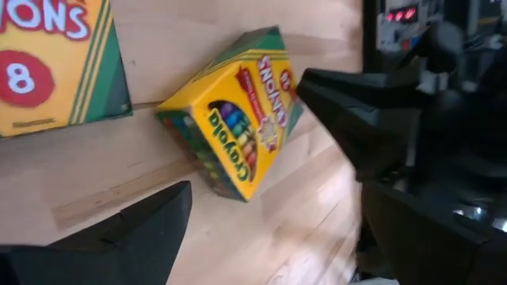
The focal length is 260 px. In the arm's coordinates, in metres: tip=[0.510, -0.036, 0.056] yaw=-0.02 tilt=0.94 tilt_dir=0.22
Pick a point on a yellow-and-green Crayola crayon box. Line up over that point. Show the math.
Yellow-and-green Crayola crayon box: at (231, 114)
Going straight down, the gripper lands at: (179, 167)
Gap right in the picture ≈ 0.016 m
Gap up in the picture ≈ 0.030 m
Picture right, in the arm's axes = (cos(yaw), sin(yaw)) = (cos(-0.02), sin(-0.02)) = (1.000, -0.020)
Picture up, in the arm's axes = (-sin(yaw), cos(yaw)) = (0.020, 1.000)
Move = gap right × picture right + gap up × picture up = 0.016 × (1.000, -0.020) + 0.030 × (0.020, 1.000) = (0.017, 0.030) m
Goal = tip + move = (0.510, -0.036) + (0.017, 0.030) = (0.527, -0.006) m
Length of the move = √(0.017² + 0.030²) = 0.034 m
Lined up before the move (within 0.02 m)? 0.034 ≥ 0.02, so no
